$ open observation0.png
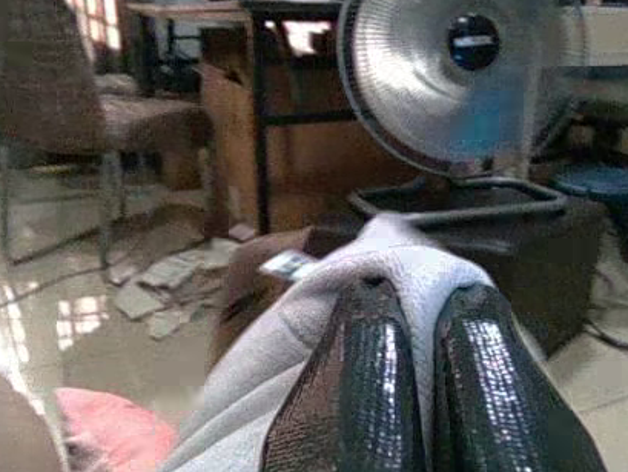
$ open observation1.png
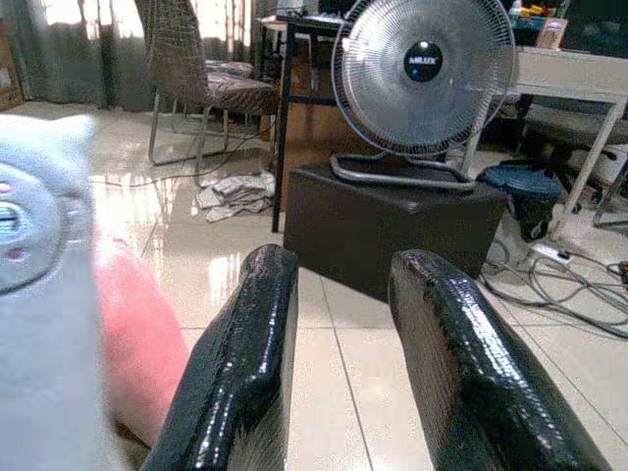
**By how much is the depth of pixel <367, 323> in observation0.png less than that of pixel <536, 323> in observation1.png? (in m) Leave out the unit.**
1.027

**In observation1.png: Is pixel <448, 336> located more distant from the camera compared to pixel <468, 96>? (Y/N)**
N.

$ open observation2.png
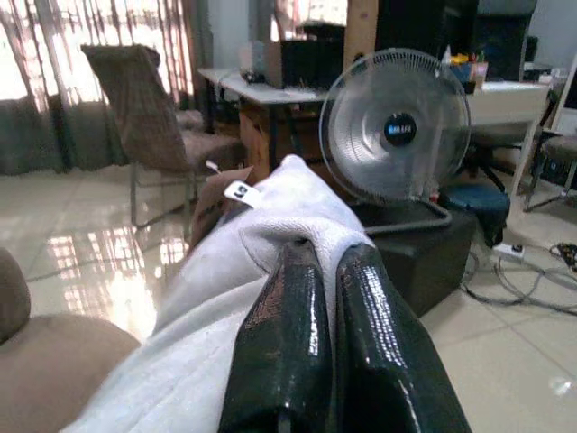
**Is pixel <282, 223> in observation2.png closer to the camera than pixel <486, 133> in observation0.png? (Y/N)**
Y.

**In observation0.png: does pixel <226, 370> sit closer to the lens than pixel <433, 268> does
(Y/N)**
N.

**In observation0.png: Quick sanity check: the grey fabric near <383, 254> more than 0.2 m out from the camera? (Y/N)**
N.

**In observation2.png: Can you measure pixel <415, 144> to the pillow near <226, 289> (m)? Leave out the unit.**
1.084

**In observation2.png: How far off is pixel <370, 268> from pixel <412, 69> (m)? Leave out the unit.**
1.140

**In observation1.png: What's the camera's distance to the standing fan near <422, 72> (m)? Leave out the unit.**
0.979

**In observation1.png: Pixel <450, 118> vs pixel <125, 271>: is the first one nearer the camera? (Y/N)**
N.

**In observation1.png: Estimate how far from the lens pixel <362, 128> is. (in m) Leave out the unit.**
1.083

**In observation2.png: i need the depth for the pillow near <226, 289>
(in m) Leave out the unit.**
0.114

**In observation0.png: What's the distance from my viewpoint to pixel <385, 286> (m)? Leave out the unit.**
0.088

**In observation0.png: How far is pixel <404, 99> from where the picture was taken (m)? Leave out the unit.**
1.093

